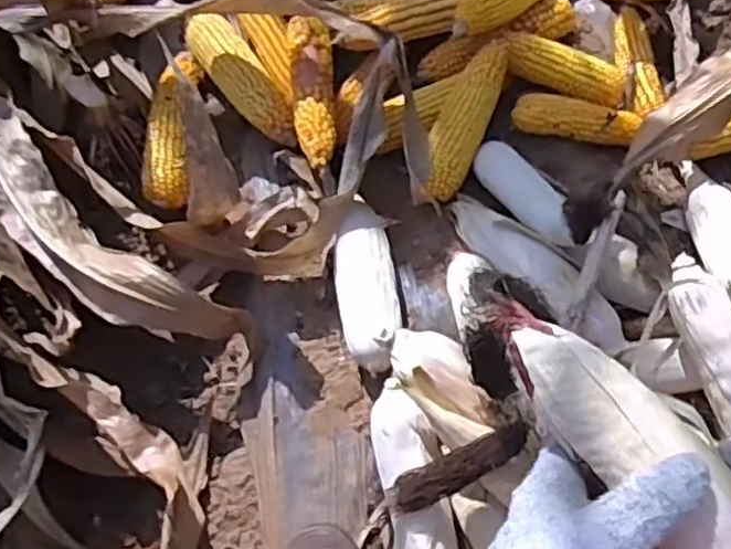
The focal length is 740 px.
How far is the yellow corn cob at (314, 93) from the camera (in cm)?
83.2
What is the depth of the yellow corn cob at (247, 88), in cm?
85.8
